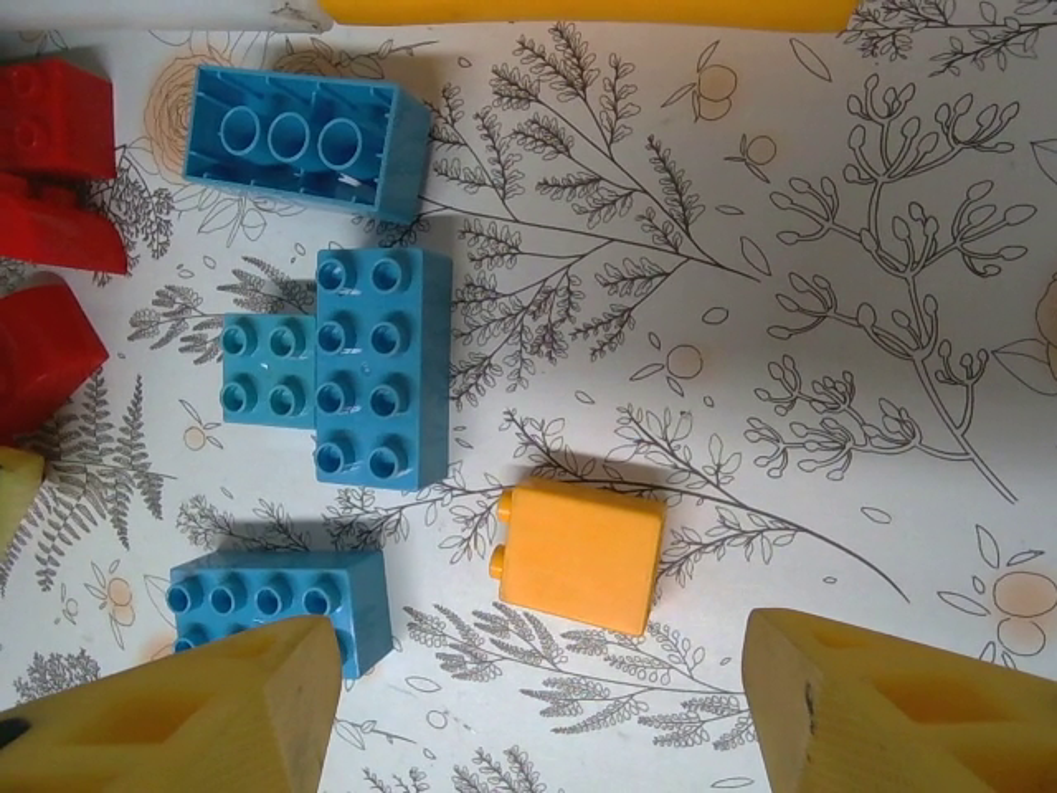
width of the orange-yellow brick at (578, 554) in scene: 3.9 cm
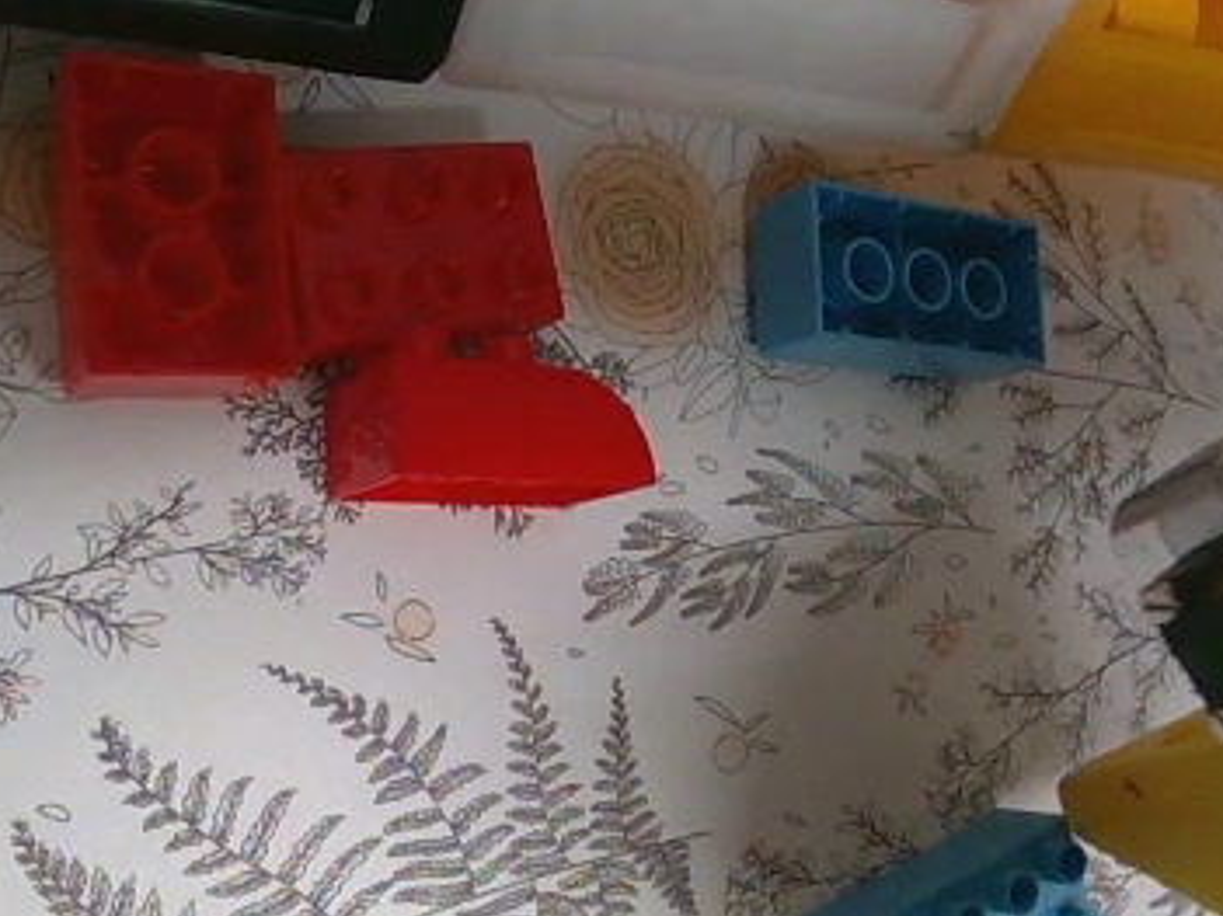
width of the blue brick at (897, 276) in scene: 3.5 cm
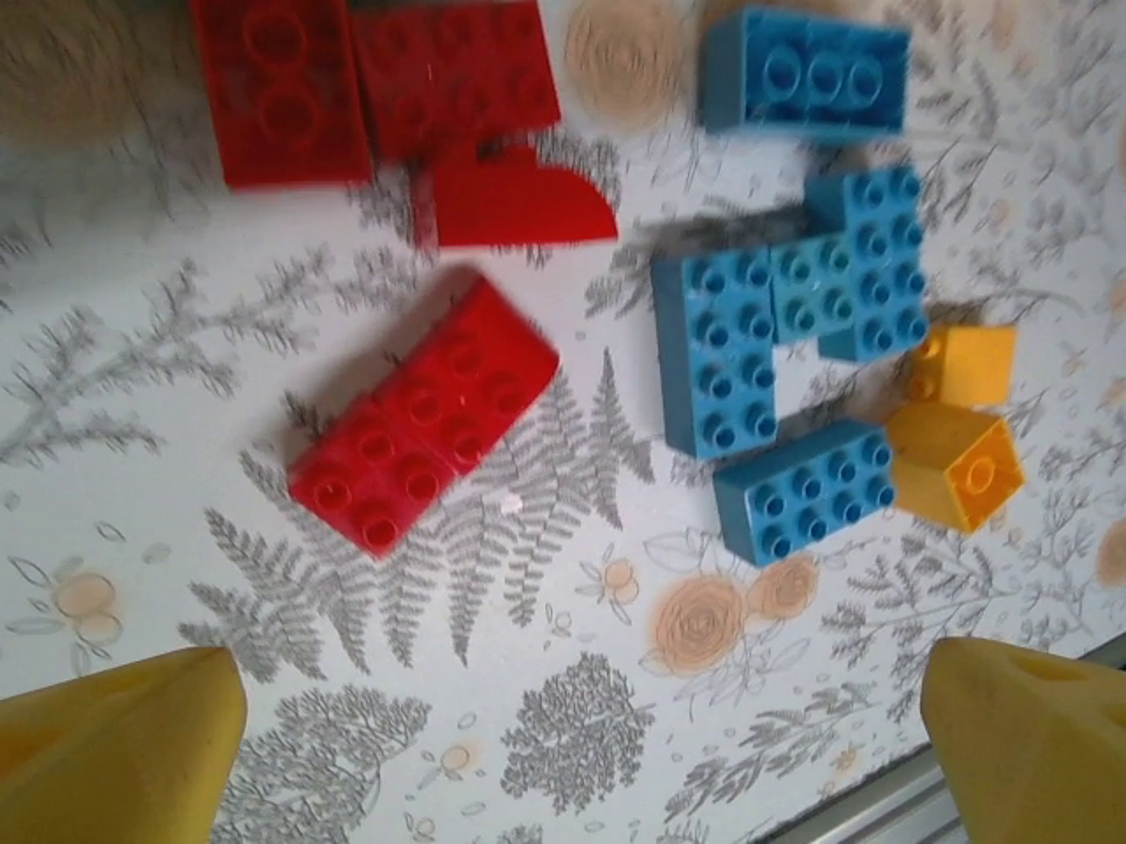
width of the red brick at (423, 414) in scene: 4.5 cm
